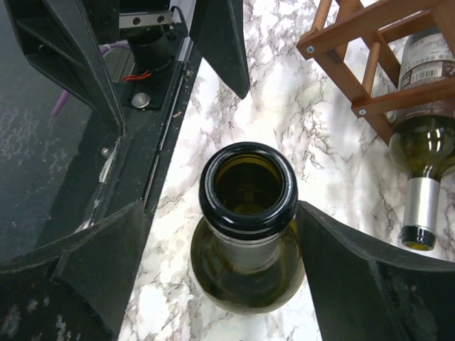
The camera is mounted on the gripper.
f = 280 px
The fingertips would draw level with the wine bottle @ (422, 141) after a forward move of 5.1 inches.
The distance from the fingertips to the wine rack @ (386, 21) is 8.4 inches.
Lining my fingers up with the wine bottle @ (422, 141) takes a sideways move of 8.3 inches to the right.
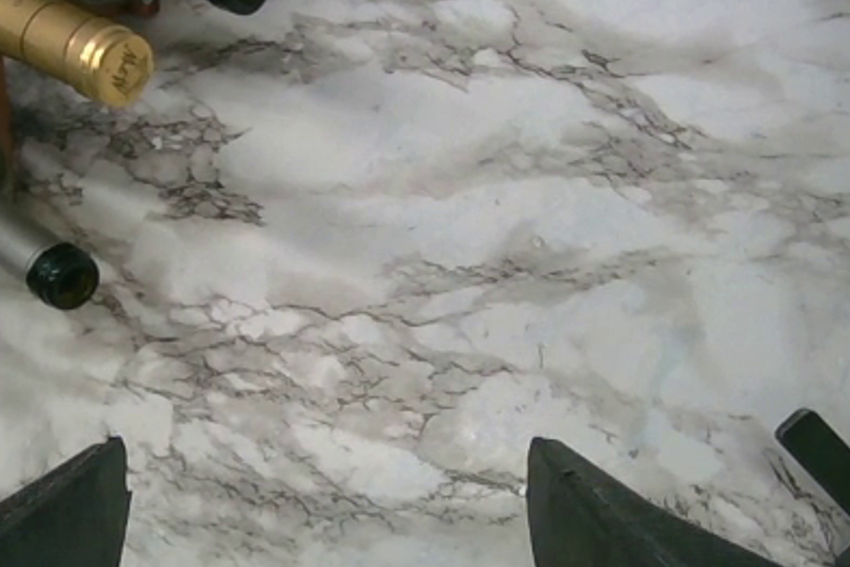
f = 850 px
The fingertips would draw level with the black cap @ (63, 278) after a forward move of 7.0 inches.
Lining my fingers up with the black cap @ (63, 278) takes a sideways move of 4.7 inches to the left.
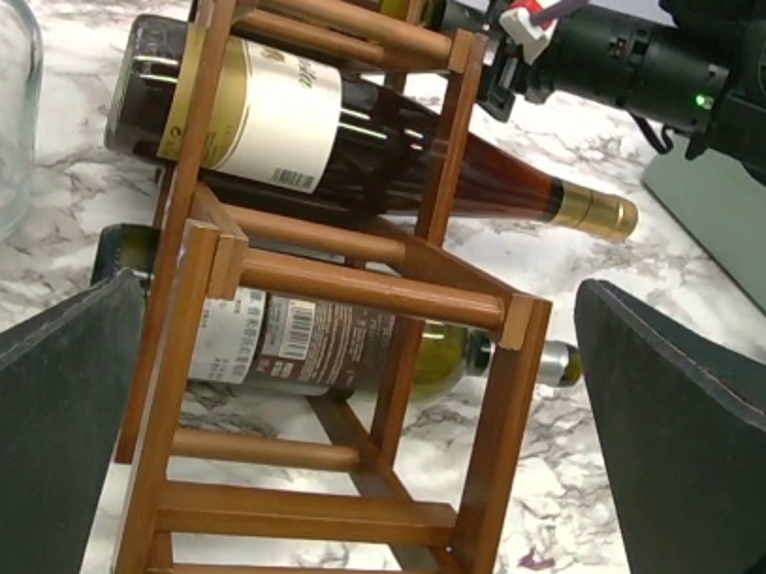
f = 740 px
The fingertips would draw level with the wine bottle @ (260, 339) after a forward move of 4.0 inches.
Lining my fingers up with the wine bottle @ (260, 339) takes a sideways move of 2.3 inches to the left.
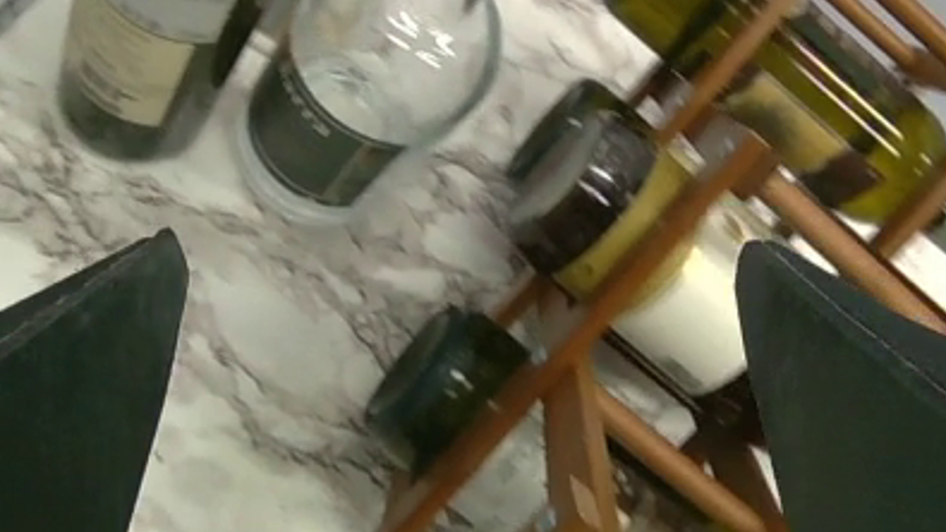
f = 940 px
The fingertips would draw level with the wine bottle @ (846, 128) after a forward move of 9.0 inches.
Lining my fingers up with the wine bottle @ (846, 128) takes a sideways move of 7.2 inches to the right.
